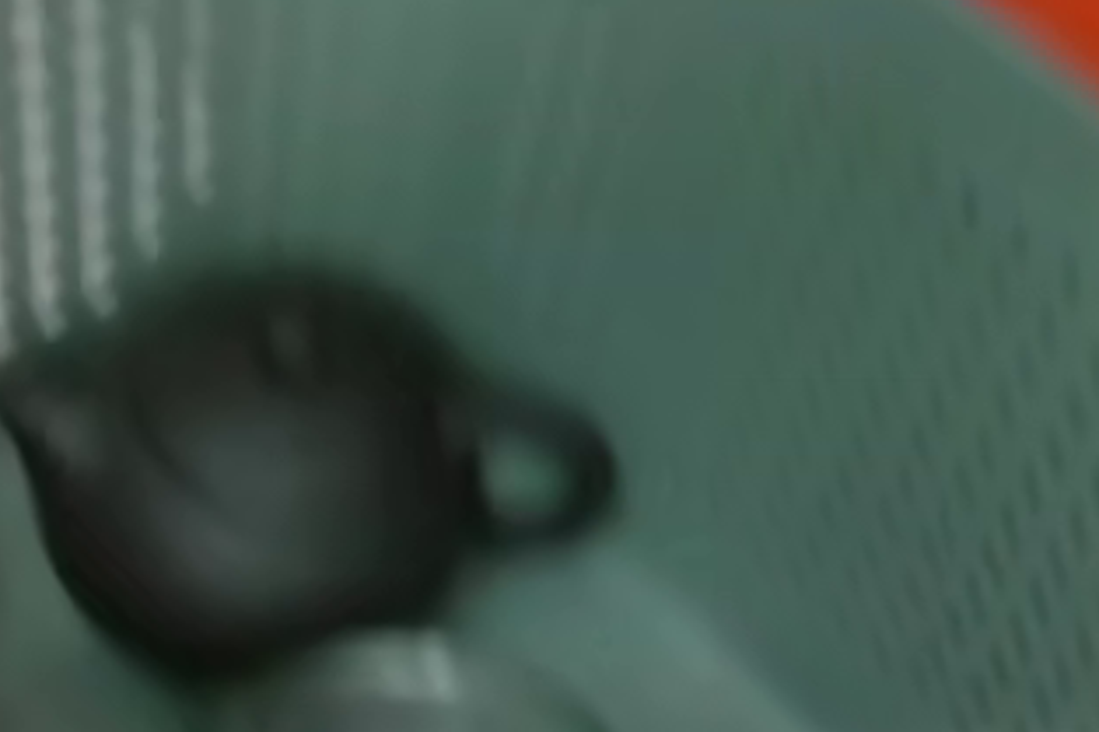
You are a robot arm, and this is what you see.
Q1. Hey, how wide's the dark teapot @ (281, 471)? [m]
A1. 0.083 m

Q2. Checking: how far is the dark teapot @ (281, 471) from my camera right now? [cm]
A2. 36.8 cm

